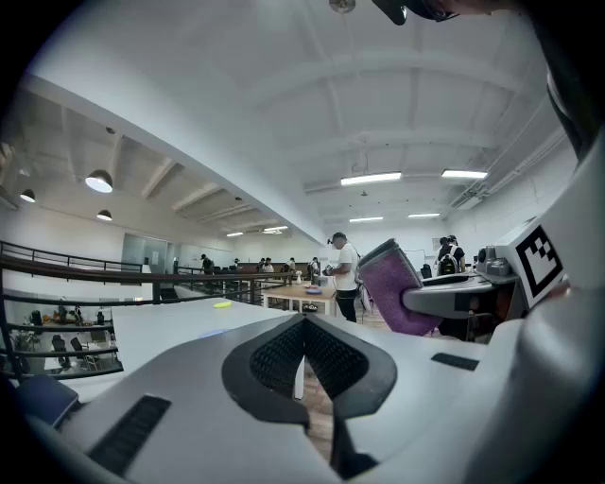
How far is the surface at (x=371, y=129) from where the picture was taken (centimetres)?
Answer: It's 225.5 centimetres away.
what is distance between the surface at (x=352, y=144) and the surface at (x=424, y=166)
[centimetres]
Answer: About 226.6 centimetres apart.
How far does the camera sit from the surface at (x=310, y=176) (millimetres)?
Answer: Its depth is about 3847 millimetres.
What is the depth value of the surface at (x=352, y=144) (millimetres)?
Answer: About 2698 millimetres from the camera.
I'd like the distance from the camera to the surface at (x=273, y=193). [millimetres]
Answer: About 2704 millimetres from the camera.
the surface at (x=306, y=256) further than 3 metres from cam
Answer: Yes.
